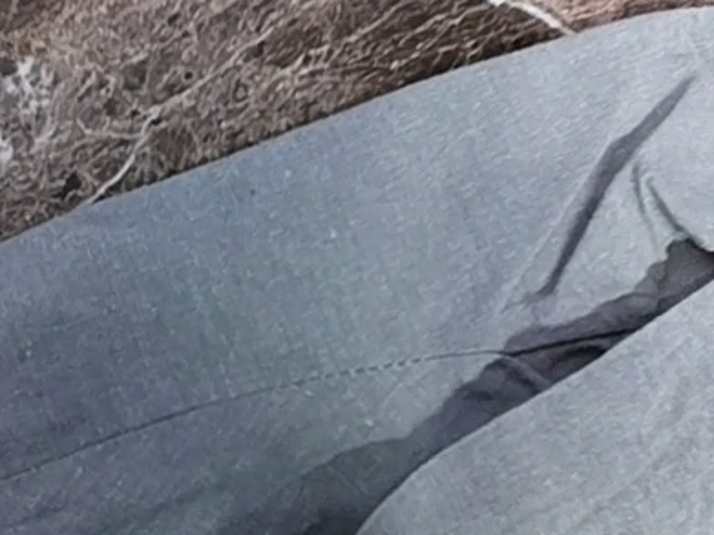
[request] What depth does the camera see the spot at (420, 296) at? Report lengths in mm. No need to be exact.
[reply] 140
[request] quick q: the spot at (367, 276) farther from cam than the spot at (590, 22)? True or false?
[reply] false
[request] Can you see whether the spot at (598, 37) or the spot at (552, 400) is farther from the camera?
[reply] spot at (598, 37)
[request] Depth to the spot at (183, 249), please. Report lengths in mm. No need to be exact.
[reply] 134
